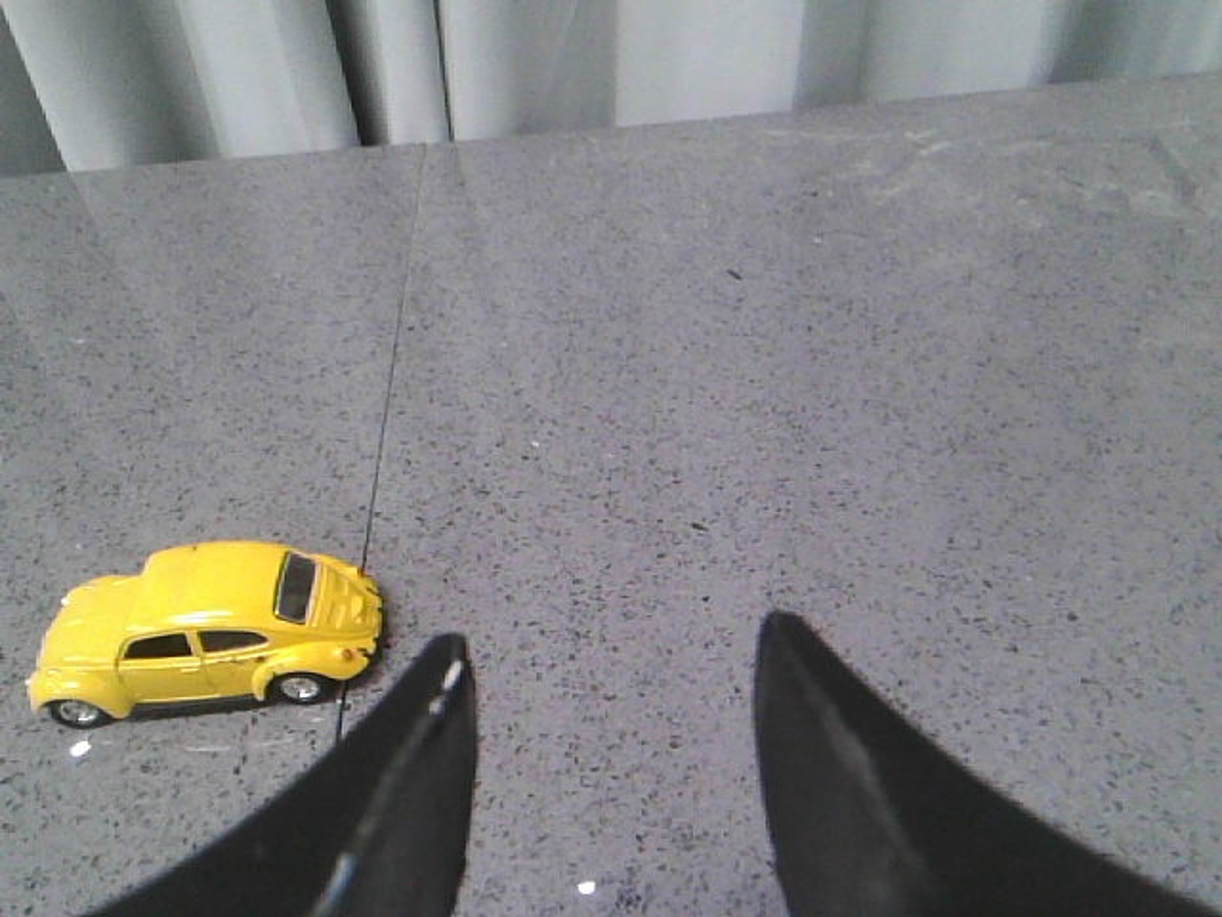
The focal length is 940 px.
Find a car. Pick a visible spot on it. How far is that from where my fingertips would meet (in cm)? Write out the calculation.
Where the fingertips would meet: pixel (629, 694), depth: about 11.7 cm
Car: pixel (222, 619), depth: about 28.1 cm
Ahead = object depth - fingertip depth = 28.1 - 11.7 = 16.4 cm
Right of the fingertips: about -11.6 cm
Down from the fingertips: about 2.2 cm
Total distance = sqrt(ahead^2 + right^2 + down^2) = sqrt(16.4^2 + (-11.6)^2 + 2.2^2) = 20.2 cm
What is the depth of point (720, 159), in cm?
56.8
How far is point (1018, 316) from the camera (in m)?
0.43
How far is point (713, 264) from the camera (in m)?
0.48
